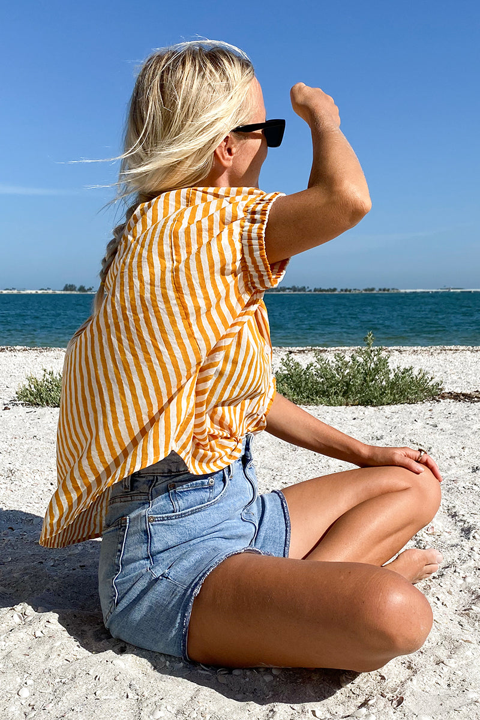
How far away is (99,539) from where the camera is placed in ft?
10.9

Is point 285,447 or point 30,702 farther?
point 285,447

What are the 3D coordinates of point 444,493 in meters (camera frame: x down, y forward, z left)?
(0.79, 3.77, -1.21)

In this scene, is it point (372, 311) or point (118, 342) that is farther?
point (372, 311)

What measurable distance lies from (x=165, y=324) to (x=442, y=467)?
3.06 m

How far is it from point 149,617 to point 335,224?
125 centimetres

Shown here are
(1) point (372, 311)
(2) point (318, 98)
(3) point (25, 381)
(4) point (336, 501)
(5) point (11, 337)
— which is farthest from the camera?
(1) point (372, 311)

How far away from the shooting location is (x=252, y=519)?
2135 millimetres

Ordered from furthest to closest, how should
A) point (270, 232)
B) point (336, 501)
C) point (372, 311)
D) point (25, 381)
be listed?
point (372, 311)
point (25, 381)
point (336, 501)
point (270, 232)

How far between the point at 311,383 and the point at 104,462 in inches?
219

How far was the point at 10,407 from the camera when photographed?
6633mm

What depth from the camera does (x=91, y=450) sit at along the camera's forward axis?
1.83 m

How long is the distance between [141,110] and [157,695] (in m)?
1.72

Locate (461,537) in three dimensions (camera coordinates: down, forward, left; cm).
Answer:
(87, 314, -109)

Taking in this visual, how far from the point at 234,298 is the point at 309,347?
53.2 feet

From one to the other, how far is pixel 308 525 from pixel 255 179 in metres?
1.25

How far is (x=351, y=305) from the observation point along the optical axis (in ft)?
208

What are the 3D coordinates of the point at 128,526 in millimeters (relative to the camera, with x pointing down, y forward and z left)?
(503, 1937, 337)

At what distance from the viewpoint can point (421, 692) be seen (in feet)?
6.16

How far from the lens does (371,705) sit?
71.2 inches

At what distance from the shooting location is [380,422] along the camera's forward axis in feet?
18.7

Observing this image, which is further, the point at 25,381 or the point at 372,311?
the point at 372,311

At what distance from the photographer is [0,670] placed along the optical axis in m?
1.95
